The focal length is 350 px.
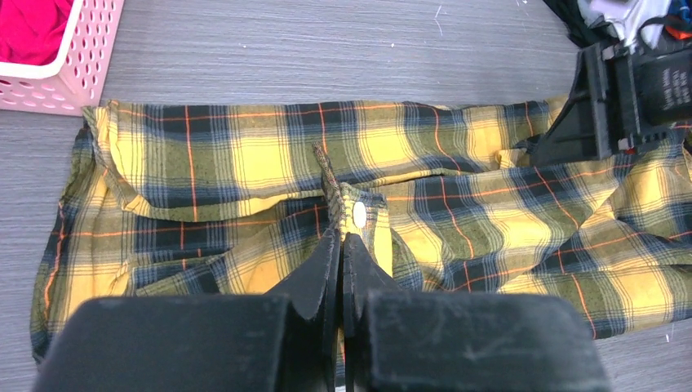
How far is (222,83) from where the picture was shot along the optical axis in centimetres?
37.9

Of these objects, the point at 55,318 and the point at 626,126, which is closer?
the point at 55,318

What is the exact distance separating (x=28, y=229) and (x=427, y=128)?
0.39m

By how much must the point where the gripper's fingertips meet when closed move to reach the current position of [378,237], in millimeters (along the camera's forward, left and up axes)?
(40, -20, -3)

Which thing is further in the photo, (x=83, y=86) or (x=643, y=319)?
(x=643, y=319)

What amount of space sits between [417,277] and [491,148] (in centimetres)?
23.2

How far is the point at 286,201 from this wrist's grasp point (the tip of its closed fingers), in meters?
0.20

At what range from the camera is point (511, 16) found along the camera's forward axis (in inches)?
20.60

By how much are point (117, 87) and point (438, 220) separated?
343 mm

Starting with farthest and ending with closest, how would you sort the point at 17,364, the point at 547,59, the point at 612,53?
the point at 547,59 > the point at 612,53 > the point at 17,364

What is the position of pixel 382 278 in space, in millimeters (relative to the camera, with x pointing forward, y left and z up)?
(93, -10, -21)

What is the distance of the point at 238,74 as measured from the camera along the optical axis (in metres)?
0.39

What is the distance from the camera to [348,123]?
1.245 feet

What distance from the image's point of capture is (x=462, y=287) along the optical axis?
0.32 metres

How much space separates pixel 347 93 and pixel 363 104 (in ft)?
0.13

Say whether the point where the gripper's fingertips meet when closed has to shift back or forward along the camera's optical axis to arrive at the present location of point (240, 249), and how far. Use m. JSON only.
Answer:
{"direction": "forward", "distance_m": 0.162}

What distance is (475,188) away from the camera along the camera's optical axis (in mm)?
367

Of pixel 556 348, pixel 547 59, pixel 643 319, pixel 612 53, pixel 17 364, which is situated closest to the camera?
pixel 556 348

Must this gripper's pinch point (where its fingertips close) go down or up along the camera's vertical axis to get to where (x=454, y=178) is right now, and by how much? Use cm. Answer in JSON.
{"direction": "up", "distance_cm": 3.8}

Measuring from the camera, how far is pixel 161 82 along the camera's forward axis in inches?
14.31

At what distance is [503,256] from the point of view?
0.34 meters

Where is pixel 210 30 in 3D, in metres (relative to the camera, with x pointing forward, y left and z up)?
(0.397, 0.153, 0.190)

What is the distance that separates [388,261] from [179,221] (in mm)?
211

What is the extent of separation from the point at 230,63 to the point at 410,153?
0.22 metres

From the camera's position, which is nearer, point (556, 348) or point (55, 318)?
point (556, 348)

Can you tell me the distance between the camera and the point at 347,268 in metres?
0.10

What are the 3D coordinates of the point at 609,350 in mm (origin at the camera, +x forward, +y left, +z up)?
(385, -292, -168)
